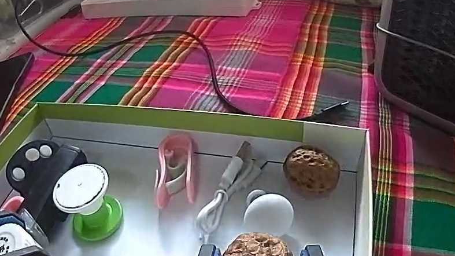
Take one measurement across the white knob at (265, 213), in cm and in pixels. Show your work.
True span: about 2.5 cm
Edges: (245, 210), (293, 219)
Span in the image = sqrt((293 - 245)^2 + (219 - 210)^2) = 49 px
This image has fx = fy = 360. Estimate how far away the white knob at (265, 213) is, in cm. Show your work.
Distance from the camera = focal length * true span / span in the image = 360 * 2.5 / 49 = 18.4 cm
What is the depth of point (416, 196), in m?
0.204
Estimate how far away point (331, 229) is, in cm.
18.7
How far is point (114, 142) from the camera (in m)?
0.239
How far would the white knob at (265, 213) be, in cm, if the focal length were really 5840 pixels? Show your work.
Distance from the camera = focal length * true span / span in the image = 5840 * 2.5 / 49 = 298.0 cm
